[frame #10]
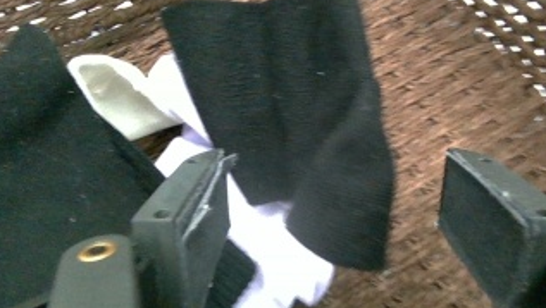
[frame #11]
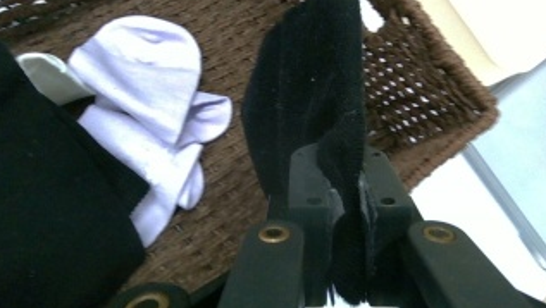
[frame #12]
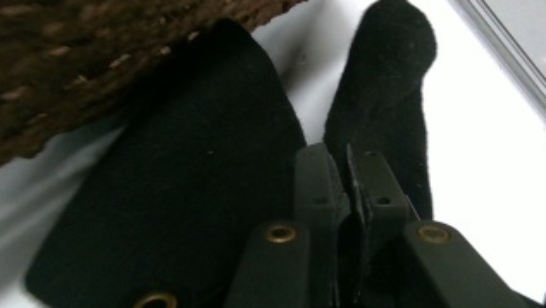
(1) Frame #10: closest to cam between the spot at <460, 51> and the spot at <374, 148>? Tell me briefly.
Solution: The spot at <374, 148> sits closer.
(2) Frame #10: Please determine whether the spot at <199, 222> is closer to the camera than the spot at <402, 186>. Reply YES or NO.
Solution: YES
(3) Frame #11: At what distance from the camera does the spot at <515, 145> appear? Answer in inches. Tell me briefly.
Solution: Maybe 13.9 inches.
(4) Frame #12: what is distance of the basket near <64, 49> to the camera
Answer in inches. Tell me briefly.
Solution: Close to 3.7 inches.
